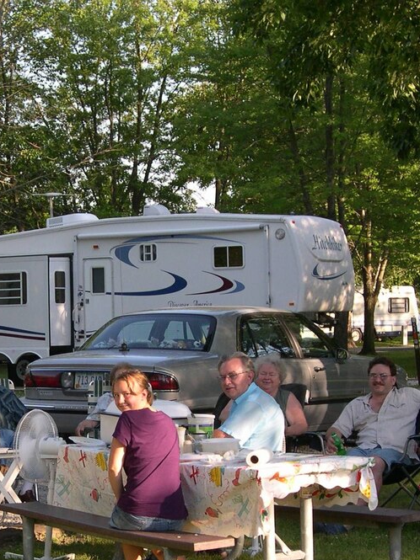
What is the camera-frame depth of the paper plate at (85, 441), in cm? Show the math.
Edge pixels: (71, 440), (105, 443)
Real span across the line of sight ≈ 20.1 cm
Span in the image = √((105 - 71)² + (443 - 440)²) = 34 px
Focal length ≈ 1080 px
Distance from the camera = focal length · real span / span in the image = 1080 · 20.1 / 34 = 638.5 cm
